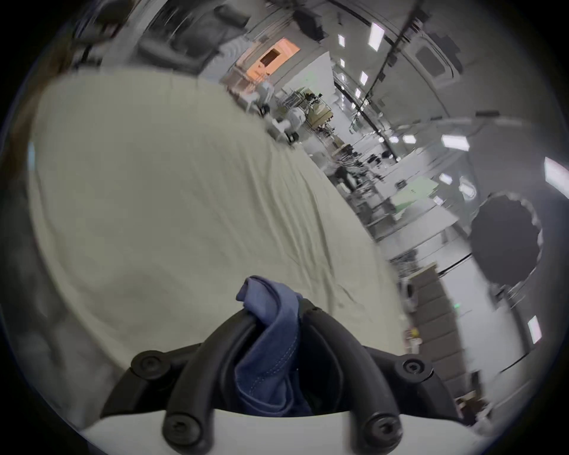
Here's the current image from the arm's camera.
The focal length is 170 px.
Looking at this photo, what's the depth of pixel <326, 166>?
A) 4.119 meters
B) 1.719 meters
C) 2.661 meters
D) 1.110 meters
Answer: A
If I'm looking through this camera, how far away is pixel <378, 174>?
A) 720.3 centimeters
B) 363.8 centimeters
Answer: B
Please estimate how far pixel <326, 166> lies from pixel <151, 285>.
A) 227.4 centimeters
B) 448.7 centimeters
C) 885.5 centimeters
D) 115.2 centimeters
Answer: B
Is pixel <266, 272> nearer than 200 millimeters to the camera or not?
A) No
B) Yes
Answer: A
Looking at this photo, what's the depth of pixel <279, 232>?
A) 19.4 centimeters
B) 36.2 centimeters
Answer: B
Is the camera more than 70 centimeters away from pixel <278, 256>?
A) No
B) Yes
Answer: A
